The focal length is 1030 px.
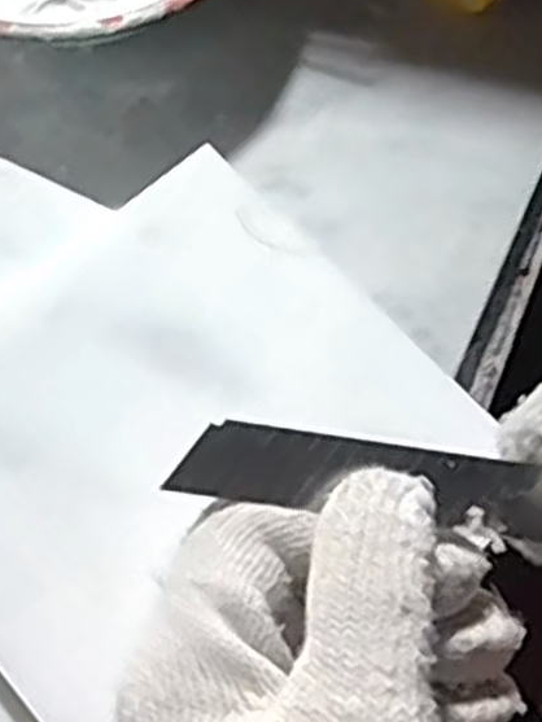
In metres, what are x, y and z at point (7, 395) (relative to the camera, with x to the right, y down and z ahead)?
(-0.078, 0.010, 0.302)

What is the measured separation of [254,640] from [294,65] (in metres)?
0.262

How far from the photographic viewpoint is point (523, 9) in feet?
1.366

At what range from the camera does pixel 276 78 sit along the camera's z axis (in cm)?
40.7

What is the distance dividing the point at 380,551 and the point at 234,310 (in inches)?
4.96

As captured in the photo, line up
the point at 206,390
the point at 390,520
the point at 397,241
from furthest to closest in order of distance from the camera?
1. the point at 397,241
2. the point at 206,390
3. the point at 390,520

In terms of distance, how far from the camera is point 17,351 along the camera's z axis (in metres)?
0.309

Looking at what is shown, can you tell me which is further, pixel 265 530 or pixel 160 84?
pixel 160 84

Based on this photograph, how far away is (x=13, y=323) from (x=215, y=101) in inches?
5.39

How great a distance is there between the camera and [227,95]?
1.313 feet

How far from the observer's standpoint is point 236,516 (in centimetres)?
22.8

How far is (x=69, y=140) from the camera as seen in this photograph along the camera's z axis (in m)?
0.391

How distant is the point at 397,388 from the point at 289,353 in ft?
0.112

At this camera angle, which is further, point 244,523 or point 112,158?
point 112,158

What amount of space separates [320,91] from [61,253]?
138 millimetres

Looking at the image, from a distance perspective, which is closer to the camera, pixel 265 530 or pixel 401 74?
pixel 265 530

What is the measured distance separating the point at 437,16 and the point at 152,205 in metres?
0.162

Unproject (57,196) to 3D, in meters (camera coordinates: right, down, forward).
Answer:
(-0.071, -0.055, 0.338)

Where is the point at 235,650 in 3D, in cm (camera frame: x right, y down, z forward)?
(-0.7, 5.8, 21.1)

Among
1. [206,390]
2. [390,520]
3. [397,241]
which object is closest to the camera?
[390,520]

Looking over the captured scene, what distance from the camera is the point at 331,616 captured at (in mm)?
205

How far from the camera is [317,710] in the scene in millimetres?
196

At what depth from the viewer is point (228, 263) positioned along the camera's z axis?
32.5 centimetres
